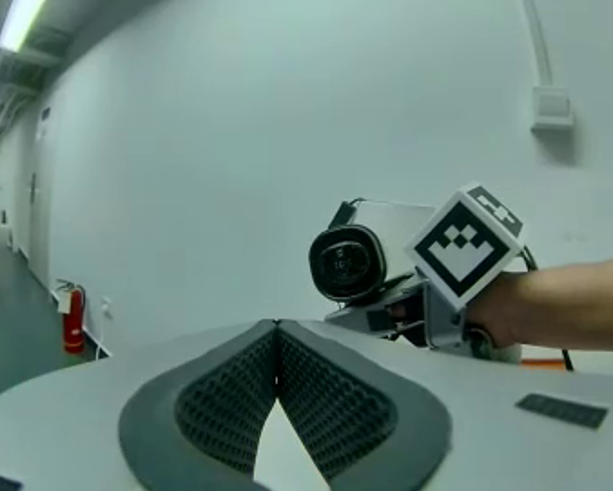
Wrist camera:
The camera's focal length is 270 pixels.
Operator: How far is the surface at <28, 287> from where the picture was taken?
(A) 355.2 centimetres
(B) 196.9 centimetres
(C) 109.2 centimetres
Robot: (B) 196.9 centimetres
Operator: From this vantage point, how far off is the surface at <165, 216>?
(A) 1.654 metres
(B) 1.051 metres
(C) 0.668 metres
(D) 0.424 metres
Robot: (B) 1.051 metres
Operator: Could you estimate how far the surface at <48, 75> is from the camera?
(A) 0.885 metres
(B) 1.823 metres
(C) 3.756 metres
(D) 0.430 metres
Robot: (B) 1.823 metres
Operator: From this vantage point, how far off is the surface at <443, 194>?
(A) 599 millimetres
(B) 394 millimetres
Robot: (A) 599 millimetres
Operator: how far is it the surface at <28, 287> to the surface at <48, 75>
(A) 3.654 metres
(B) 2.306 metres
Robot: (B) 2.306 metres
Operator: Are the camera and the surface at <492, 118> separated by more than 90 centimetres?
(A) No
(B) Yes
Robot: (A) No
